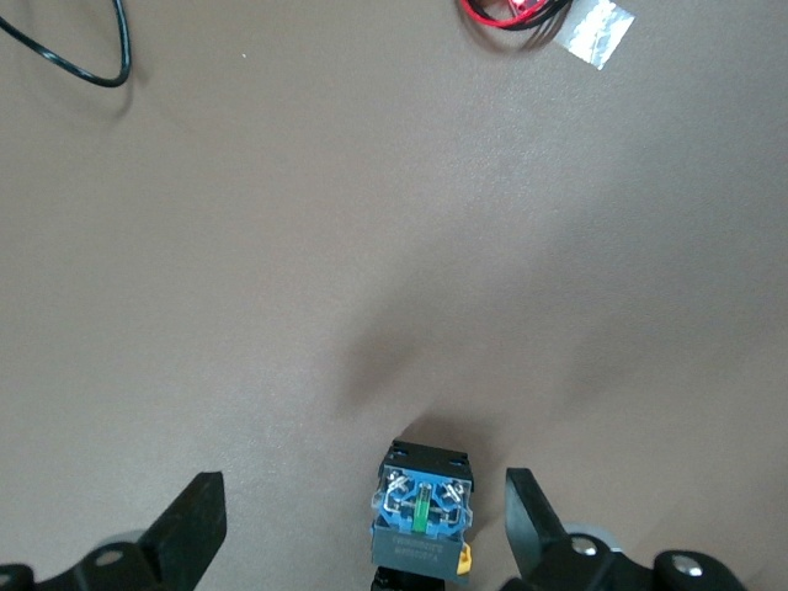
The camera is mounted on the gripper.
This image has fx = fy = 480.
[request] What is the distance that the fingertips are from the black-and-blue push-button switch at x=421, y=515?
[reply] The fingertips are 2.4 centimeters from the black-and-blue push-button switch at x=421, y=515.
